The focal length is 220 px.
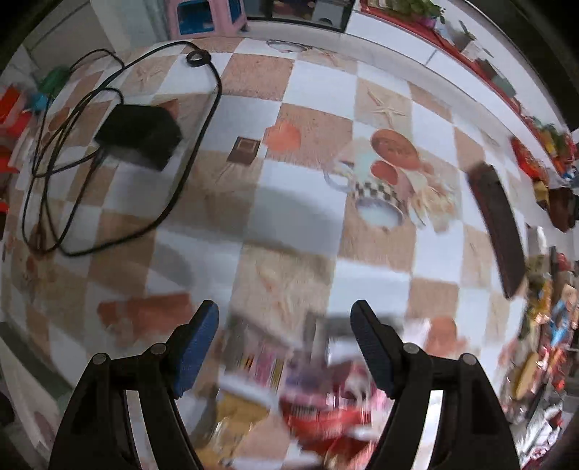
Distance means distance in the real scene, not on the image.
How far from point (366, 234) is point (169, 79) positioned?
0.253 meters

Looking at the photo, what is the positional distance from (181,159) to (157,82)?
125mm

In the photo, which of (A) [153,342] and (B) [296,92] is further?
(B) [296,92]

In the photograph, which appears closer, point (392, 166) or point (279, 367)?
point (279, 367)

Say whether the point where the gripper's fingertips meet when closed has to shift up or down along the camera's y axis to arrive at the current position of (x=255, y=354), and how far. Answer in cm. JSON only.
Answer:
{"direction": "down", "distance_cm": 3.7}

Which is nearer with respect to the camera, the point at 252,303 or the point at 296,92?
the point at 252,303

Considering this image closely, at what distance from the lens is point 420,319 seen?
6.23 inches

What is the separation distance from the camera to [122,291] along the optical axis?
5.22 inches

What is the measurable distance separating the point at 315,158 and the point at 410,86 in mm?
202

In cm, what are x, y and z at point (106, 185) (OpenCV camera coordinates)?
(-15.6, -5.4, 14.3)

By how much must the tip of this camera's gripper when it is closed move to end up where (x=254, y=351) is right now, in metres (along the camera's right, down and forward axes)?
(-0.020, 0.035, 0.005)

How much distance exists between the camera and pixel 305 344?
140 mm

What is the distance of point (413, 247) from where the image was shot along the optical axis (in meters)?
0.165

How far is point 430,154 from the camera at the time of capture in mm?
186

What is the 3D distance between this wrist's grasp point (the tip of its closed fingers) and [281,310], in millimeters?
13

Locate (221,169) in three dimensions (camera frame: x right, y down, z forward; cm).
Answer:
(-4.7, -5.8, 15.6)

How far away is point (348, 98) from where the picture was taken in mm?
184

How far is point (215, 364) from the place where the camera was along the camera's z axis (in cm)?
13.2

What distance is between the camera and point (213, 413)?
0.417 feet

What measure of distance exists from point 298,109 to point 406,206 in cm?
12.9

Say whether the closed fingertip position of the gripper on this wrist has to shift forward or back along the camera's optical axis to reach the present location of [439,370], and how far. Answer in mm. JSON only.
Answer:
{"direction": "back", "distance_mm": 73}

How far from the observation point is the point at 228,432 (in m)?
0.121

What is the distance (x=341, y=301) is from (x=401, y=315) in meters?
0.056

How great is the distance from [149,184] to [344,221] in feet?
0.507

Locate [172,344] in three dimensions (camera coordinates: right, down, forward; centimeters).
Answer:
(-4.3, 3.7, 7.2)
